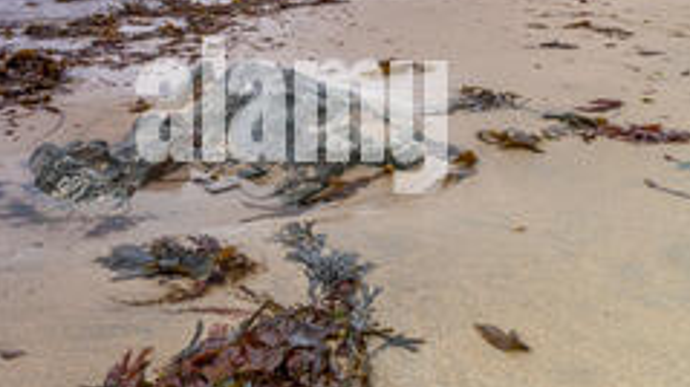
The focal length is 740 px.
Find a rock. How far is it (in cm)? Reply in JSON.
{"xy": [90, 168], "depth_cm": 240.1}
